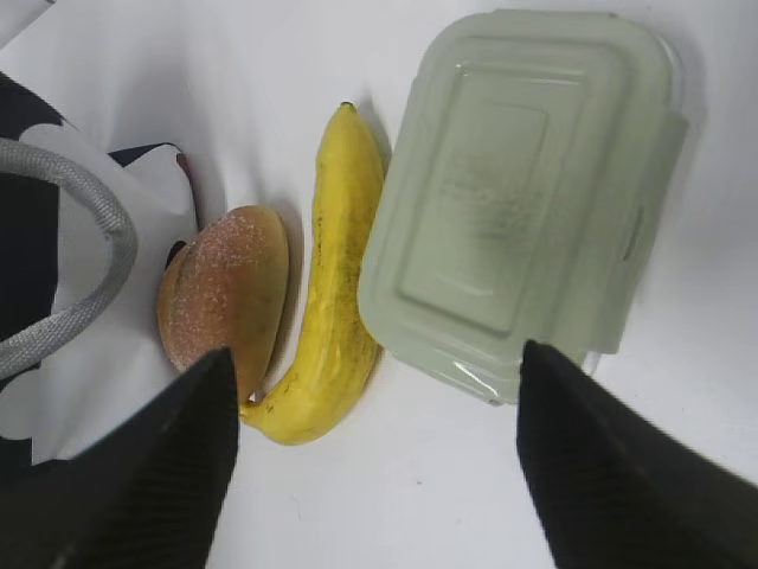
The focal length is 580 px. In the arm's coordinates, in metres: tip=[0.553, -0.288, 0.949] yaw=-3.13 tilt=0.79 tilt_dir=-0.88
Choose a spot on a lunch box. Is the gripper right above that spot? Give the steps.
Lunch box: pixel (520, 200)
Going straight down, the gripper lands at: (565, 369)
Gap right in the picture: about 0.003 m
Gap up in the picture: about 0.063 m
Picture right, in the arm's axes = (cos(yaw), sin(yaw)) = (cos(-3.13), sin(-3.13)) = (-1.000, -0.012)
Picture up, in the arm's axes = (-sin(yaw), cos(yaw)) = (0.012, -1.000)
Move = gap right * picture right + gap up * picture up = 0.003 * (-1.000, -0.012) + 0.063 * (0.012, -1.000) = (-0.002, -0.063) m
Target = tip + move = (0.553, -0.288) + (-0.002, -0.063) = (0.551, -0.351) m
Distance to move = sqrt((-0.002)^2 + (-0.063)^2) = 0.063 m
Lined up (within 0.02 m)? 0.063 >= 0.02, so no
